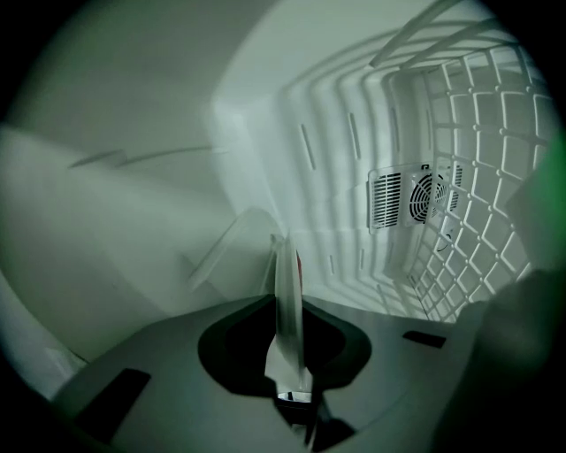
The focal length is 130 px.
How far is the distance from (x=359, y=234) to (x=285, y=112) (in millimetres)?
202

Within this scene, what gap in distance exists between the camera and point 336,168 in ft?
0.496

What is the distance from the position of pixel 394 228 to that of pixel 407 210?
3.8cm

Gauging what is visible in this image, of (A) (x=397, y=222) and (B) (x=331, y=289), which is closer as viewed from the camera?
(A) (x=397, y=222)

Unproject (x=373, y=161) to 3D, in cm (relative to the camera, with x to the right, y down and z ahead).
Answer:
(11.4, -8.0, 13.9)

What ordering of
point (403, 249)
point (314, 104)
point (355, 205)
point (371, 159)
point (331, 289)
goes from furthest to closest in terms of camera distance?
point (331, 289) > point (403, 249) > point (355, 205) > point (371, 159) > point (314, 104)

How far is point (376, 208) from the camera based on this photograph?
0.174 metres

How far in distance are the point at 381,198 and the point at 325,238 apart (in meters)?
0.105

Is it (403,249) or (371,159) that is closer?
(371,159)

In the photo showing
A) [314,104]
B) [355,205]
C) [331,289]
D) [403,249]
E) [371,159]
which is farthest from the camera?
[331,289]

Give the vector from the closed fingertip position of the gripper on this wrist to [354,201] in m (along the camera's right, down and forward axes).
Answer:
(0.092, -0.087, 0.063)

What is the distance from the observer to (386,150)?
0.129 metres

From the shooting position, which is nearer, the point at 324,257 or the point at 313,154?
the point at 313,154

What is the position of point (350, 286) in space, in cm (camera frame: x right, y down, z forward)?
(14.8, 13.2, 25.8)

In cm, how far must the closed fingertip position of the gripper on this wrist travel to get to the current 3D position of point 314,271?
16.4

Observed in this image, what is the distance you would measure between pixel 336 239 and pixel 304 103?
0.194 meters

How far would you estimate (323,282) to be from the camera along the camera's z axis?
0.277 metres

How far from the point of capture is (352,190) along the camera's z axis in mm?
165

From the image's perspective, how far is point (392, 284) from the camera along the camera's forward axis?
219 millimetres

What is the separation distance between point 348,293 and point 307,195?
224 millimetres

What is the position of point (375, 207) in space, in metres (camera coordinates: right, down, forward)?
(0.136, -0.027, 0.173)

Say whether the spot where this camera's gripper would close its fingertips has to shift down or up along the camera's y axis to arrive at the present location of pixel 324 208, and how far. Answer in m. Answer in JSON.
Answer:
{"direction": "up", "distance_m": 0.078}

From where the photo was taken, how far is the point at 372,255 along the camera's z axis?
0.223 metres

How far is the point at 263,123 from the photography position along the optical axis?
12.8 cm

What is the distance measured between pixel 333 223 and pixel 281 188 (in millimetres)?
95

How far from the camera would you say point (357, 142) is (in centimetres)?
13.1
